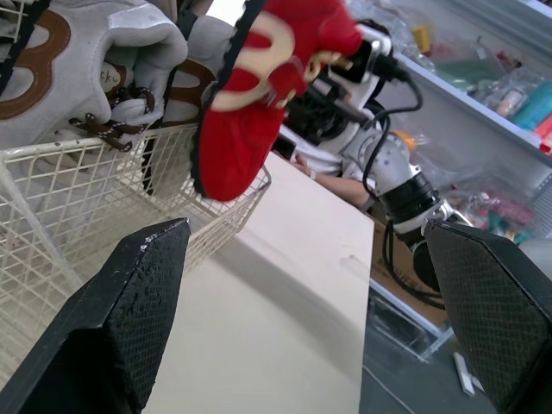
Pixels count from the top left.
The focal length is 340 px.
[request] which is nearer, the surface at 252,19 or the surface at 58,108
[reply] surface at 58,108
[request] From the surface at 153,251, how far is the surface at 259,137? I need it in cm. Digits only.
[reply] 18.5
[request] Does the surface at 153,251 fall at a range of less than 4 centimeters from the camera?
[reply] nope
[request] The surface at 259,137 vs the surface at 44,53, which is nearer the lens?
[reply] surface at 44,53
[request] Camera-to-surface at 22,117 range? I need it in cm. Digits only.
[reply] 17.0
